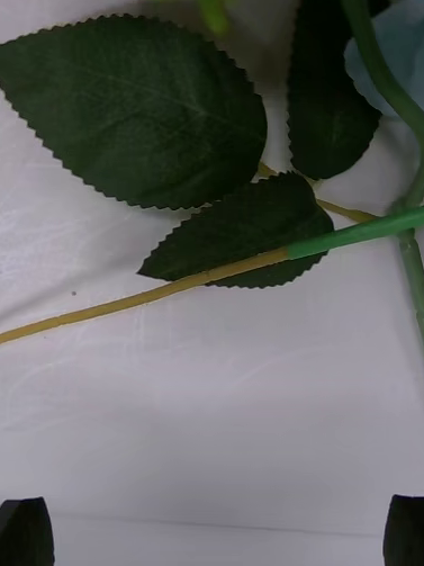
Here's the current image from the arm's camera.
**Question:** Which of these two is further from the camera: the point at (384, 132), the point at (421, 23)?
**Answer:** the point at (384, 132)

**Question:** What distance is the point at (189, 118) from the camera at in cm?
**Answer:** 11.3 cm

**Question:** Depth of the point at (307, 54) from the viewer in cm?
**Answer:** 11.3 cm

**Question:** How far off is the point at (75, 414) from whoever took this picture in cm?
**Answer:** 17.2 cm

**Question:** how far is the point at (86, 415) from the point at (384, 132) in real life
In cm, please.
**Answer:** 14.5 cm

**Question:** Give an estimate of the distance between the point at (75, 414) and the point at (421, 23). In cm, please.
**Answer:** 16.7 cm

